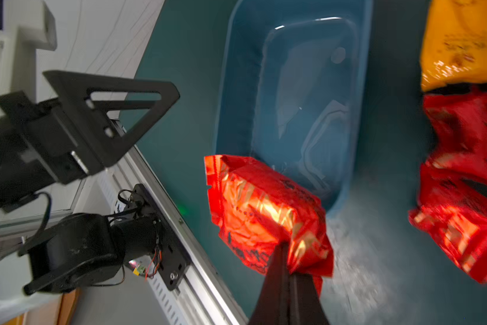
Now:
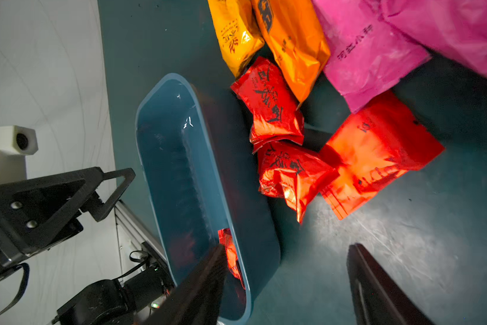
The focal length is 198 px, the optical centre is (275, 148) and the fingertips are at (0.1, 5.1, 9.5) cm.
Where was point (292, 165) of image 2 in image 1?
out of view
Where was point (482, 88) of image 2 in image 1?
out of view
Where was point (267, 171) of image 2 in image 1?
[445, 205]
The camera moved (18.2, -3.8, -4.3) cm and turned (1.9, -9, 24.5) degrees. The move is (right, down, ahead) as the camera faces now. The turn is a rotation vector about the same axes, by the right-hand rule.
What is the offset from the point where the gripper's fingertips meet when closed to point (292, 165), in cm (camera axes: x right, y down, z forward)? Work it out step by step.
In image 1: out of view, so can't triangulate
Estimated depth: about 16.7 cm
Right of the camera = (x - centre x) * depth / focal length = (292 - 275) * 16.7 / 198 = 1.4 cm
Down from the camera = (y - centre y) * depth / focal length = (165 - 148) * 16.7 / 198 = 1.4 cm
From the fingertips = (right, down, depth) - fingertips = (1.4, 1.4, 16.7) - (0.1, 5.1, 9.5) = (1.3, -3.7, 7.2) cm
Between the fingers? no
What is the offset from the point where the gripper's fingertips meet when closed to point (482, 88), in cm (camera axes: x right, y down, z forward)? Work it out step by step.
In image 1: out of view, so can't triangulate
Estimated depth: about 12.2 cm
Right of the camera: about 12.8 cm
Down from the camera: about -3.5 cm
From the fingertips = (right, down, depth) - fingertips = (12.8, -3.5, 12.2) - (0.1, 5.1, 9.5) = (12.7, -8.6, 2.7) cm
Between the fingers? no
